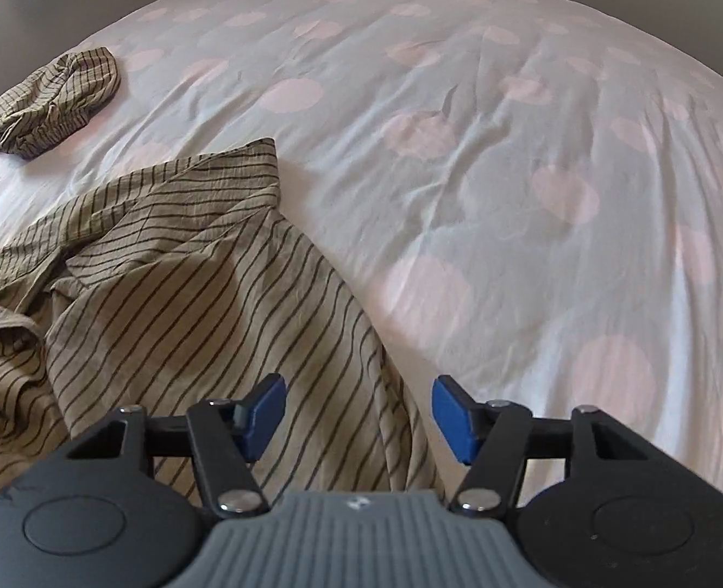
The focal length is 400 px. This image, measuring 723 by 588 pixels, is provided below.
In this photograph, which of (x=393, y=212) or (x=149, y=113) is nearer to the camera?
(x=393, y=212)

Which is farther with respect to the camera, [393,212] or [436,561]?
[393,212]

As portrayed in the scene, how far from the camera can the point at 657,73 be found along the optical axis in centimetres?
55.3

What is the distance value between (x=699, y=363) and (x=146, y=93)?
66.6 centimetres

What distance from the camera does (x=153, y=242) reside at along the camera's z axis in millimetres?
280

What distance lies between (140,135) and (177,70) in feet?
0.51

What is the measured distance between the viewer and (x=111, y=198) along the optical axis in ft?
1.03

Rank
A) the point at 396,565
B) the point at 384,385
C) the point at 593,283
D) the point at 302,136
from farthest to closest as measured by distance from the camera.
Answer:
the point at 302,136 → the point at 593,283 → the point at 384,385 → the point at 396,565

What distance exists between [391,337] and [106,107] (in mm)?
476

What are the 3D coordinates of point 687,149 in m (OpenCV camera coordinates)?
(0.460, -0.201, 0.408)

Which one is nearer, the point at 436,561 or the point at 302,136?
the point at 436,561

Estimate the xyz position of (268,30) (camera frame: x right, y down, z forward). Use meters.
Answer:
(-0.143, -0.404, 0.521)

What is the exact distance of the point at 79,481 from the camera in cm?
5.4

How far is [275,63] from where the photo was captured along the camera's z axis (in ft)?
1.49

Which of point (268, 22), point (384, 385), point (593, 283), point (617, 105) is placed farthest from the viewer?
point (268, 22)

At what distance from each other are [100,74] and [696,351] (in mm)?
774

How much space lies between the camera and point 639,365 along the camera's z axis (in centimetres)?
24.7

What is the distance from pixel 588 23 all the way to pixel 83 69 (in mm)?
1007

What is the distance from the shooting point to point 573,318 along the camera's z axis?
0.27 meters

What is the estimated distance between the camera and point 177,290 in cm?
25.3

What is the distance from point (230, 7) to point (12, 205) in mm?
543

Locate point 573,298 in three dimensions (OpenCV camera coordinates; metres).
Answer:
(0.159, 0.004, 0.277)

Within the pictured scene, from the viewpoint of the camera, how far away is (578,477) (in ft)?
0.20
